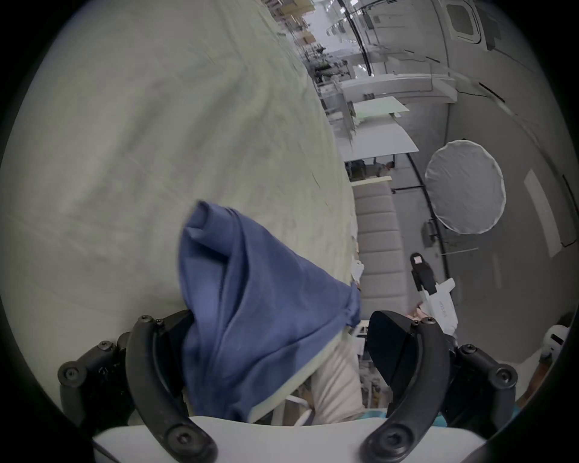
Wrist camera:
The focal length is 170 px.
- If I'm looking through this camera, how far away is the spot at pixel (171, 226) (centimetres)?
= 8.8
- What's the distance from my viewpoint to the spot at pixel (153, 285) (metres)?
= 0.072
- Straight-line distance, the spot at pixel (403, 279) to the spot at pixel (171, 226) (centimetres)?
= 125.5
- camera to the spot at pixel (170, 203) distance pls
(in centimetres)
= 8.7
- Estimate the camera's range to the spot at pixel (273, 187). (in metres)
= 0.208
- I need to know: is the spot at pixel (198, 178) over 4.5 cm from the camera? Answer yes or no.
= yes
